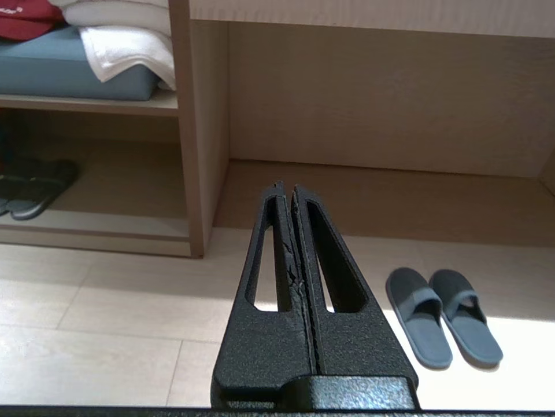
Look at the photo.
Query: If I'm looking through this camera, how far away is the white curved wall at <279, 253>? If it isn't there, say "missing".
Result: missing
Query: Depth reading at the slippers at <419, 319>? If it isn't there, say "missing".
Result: About 0.890 m
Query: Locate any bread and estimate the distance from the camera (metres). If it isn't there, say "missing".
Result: missing
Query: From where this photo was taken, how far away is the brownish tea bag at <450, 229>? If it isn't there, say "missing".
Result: missing
